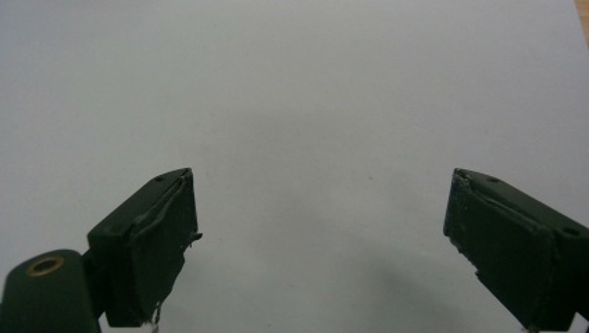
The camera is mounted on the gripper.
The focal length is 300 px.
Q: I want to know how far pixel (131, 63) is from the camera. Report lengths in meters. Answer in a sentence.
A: I'd estimate 0.188 metres.
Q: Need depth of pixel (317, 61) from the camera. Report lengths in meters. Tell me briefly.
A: Roughly 0.188 metres.
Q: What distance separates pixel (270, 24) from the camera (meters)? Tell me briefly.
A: Roughly 0.210 metres from the viewpoint.
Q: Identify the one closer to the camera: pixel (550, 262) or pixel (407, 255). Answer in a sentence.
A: The nearer one is pixel (550, 262).
